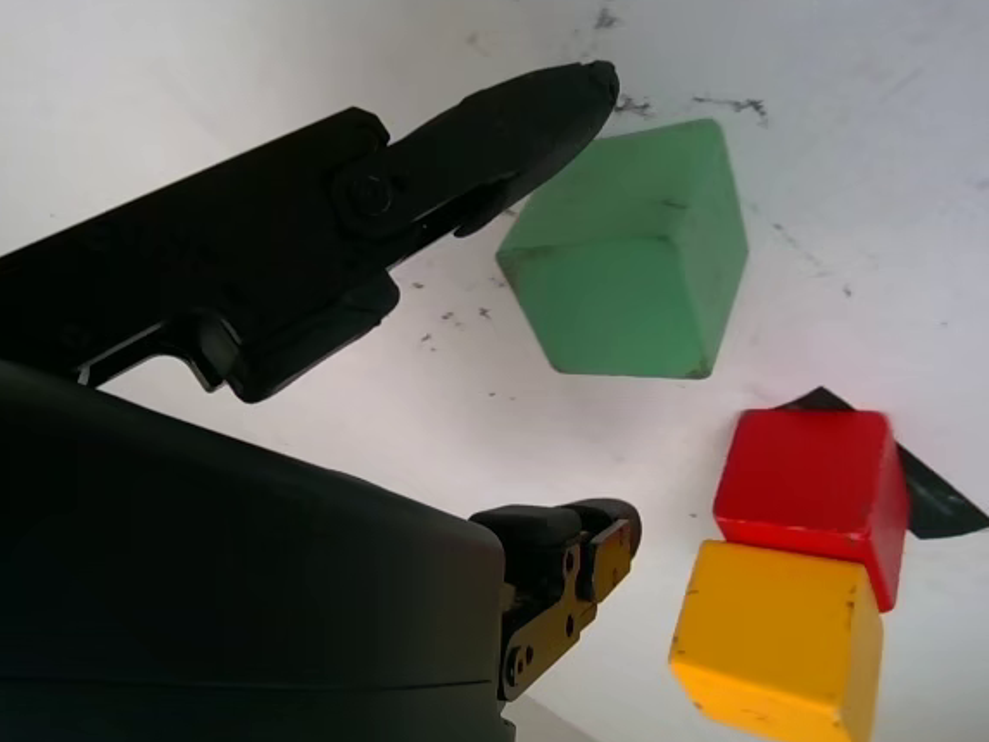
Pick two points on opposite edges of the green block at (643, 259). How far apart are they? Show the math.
True size ≈ 6.7 cm
Edge pixels: (510, 285), (747, 239)
Apparent size = √((747 - 510)² + (285 - 239)²) = 241 px
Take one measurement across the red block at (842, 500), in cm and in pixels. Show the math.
True size ≈ 6.4 cm
Edge pixels: (723, 466), (909, 520)
Apparent size = √((909 - 723)² + (520 - 466)²) = 194 px
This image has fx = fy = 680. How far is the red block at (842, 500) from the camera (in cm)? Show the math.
Distance from the camera = focal length × true size / apparent size = 680 × 6.4 / 194 = 22.4 cm
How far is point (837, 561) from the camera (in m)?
0.20
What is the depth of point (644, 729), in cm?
68.6
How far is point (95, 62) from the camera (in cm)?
28.2
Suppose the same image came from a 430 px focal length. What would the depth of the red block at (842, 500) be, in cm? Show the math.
Distance from the camera = focal length × true size / apparent size = 430 × 6.4 / 194 = 14.2 cm
